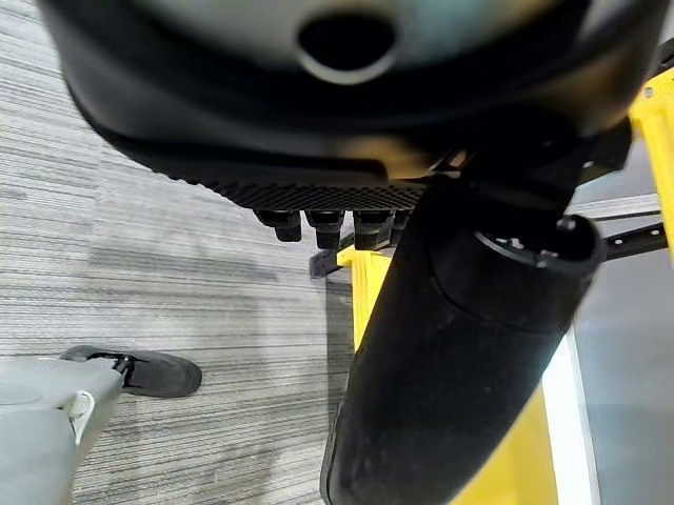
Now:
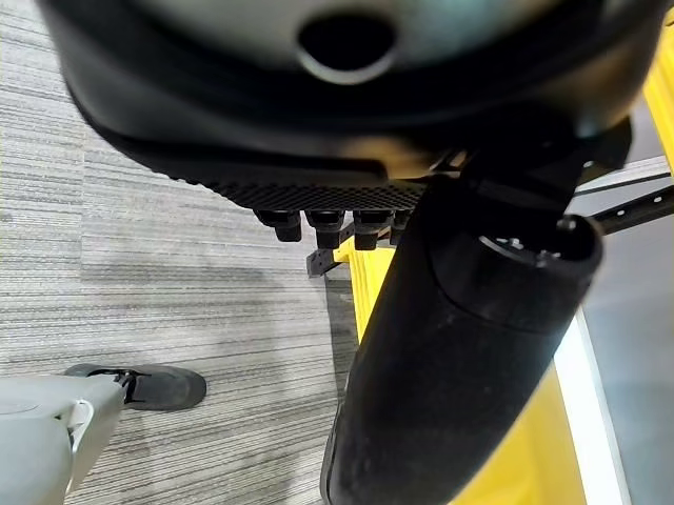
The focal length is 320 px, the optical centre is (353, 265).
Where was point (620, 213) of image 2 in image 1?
[618, 242]
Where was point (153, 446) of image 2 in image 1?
[144, 431]
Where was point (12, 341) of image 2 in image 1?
[15, 317]
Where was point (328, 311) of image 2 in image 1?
[326, 313]
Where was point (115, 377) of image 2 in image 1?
[114, 362]
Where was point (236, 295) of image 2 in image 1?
[238, 289]
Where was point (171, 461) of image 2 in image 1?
[160, 447]
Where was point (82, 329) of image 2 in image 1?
[86, 311]
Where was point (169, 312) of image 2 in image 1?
[171, 302]
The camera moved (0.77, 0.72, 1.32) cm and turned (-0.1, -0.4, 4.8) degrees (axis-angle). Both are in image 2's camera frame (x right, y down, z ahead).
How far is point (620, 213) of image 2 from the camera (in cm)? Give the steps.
Same point in image 1: (618, 242)
Lens distortion: small
Without the rotation = (618, 242) rotated by (0.1, 0.4, -4.8) degrees = (619, 219)
Disparity in y = 219 - 213 = 6 px, too small to triangulate
Estimated depth: about 53.4 cm
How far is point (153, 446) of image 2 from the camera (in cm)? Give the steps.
Same point in image 1: (144, 431)
Lens distortion: small
Without the rotation = (144, 431) rotated by (0.1, 0.4, -4.8) degrees = (162, 446)
Disparity in x = 162 - 153 = 9 px, too small to triangulate
Estimated depth: about 48.2 cm
